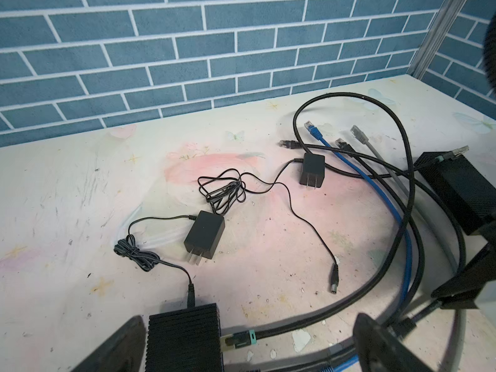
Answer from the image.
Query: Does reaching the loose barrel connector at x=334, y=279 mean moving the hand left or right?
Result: Right for the loose barrel connector at x=334, y=279.
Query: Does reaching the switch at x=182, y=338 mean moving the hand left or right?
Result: Left for the switch at x=182, y=338.
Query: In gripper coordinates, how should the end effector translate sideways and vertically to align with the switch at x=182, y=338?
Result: To center the switch at x=182, y=338 on the tool axis, the gripper moves 5.8 cm to the left and 10.6 cm down.
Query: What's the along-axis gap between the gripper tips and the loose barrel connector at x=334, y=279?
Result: Close to 12.3 cm.
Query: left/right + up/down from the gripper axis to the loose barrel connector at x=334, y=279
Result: Shift 10.6 cm to the right and 10.2 cm down.
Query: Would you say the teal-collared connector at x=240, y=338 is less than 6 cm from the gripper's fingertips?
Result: no
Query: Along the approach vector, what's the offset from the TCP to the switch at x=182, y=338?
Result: About 6.2 cm along the axis.
